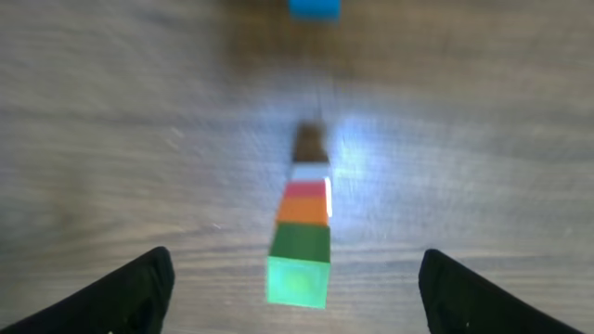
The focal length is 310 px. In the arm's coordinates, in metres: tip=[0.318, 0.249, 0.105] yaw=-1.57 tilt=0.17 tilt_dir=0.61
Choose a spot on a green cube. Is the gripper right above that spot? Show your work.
Green cube: pixel (299, 279)
Spot straight below the gripper: (315, 152)
Gap right in the image ≈ -0.001 m
Gap up in the image ≈ -0.026 m
Image right, in the arm's axes = (cos(yaw), sin(yaw)) = (cos(-1.57), sin(-1.57)) = (0.001, -1.000)
Image up, in the arm's axes = (-sin(yaw), cos(yaw)) = (1.000, 0.001)
Move = gap right * image right + gap up * image up = -0.001 * (0.001, -1.000) + (-0.026) * (1.000, 0.001) = (-0.026, 0.001) m
Target = tip + move = (0.318, 0.249) + (-0.026, 0.001) = (0.292, 0.250) m
Distance to move = sqrt((-0.026)^2 + 0.001^2) = 0.026 m
Lined up (within 0.02 m)? 0.026 >= 0.02, so no
